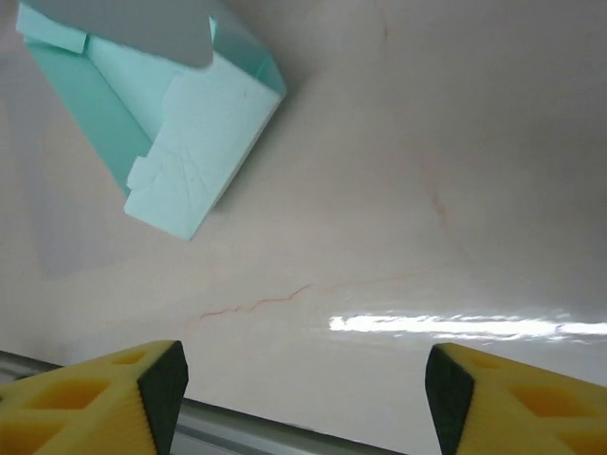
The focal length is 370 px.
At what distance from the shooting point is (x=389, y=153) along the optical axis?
161 millimetres

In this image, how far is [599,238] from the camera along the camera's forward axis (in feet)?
0.412

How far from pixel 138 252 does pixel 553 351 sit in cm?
25.8

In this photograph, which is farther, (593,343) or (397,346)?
(397,346)

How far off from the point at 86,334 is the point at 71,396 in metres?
0.322

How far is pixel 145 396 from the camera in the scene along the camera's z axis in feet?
0.243

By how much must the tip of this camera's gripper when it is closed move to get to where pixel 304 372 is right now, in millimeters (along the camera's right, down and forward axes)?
(0, 47, 113)

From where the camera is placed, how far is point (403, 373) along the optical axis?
0.569 ft

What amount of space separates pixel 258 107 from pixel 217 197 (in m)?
0.052

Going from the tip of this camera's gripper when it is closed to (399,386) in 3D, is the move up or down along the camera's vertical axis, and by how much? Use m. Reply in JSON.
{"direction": "down", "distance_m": 0.042}

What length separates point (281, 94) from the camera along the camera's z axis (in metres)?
0.165

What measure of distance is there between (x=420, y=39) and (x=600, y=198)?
0.087 m

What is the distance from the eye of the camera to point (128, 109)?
0.838ft

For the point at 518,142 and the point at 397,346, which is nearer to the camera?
the point at 518,142

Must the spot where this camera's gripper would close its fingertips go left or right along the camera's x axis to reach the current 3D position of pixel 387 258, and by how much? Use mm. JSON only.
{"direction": "right", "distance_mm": 38}

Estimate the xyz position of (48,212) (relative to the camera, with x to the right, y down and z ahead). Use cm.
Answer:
(-23.9, -1.4, 34.9)

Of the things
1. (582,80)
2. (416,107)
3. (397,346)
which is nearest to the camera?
(582,80)

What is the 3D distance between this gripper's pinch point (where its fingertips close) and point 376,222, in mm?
90

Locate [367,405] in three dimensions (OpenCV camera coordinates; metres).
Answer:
(0.033, 0.090, 0.187)

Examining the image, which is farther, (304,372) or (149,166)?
(304,372)

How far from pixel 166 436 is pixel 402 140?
0.439 feet

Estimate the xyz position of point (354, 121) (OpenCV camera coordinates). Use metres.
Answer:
(0.024, -0.048, 0.168)

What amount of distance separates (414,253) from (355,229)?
3.0cm

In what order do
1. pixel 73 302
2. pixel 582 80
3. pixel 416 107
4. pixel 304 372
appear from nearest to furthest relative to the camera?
pixel 582 80 < pixel 416 107 < pixel 304 372 < pixel 73 302

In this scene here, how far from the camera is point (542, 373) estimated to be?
0.074m

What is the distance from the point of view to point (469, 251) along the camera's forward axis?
0.490 ft

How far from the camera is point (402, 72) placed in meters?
0.153
